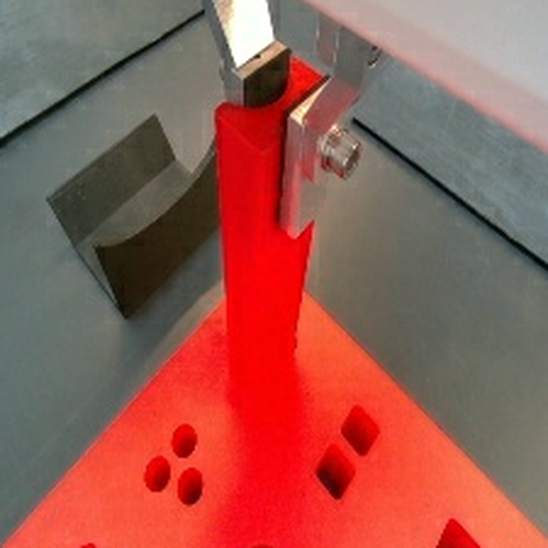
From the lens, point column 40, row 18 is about 40 cm away.
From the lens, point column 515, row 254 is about 36 cm away.
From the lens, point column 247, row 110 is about 12 cm away.
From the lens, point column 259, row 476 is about 22 cm away.
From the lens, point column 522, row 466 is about 28 cm away.
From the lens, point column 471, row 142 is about 37 cm away.
